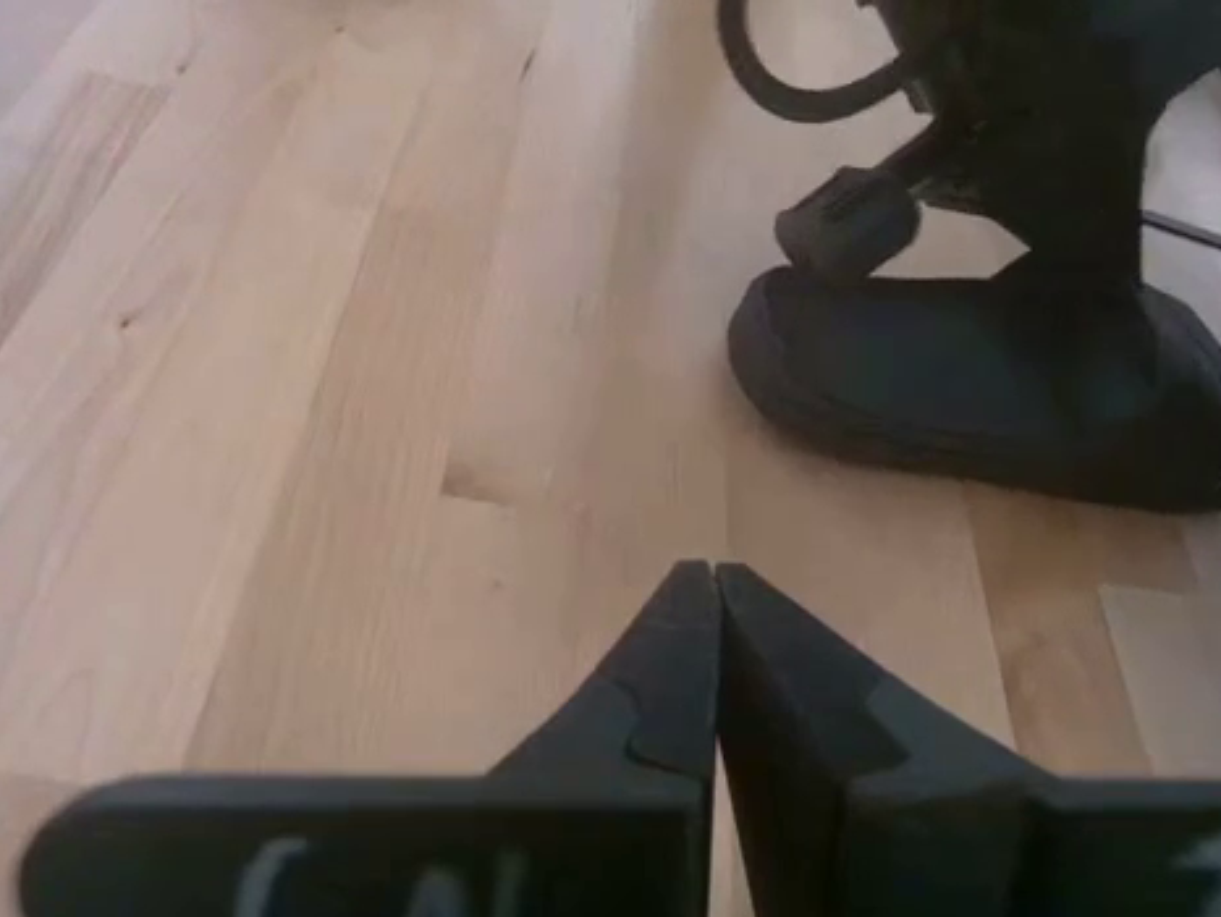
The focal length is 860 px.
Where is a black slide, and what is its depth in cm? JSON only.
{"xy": [1080, 396], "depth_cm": 31.2}
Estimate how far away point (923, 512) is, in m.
0.31
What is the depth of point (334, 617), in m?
0.24
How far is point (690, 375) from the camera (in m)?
0.32
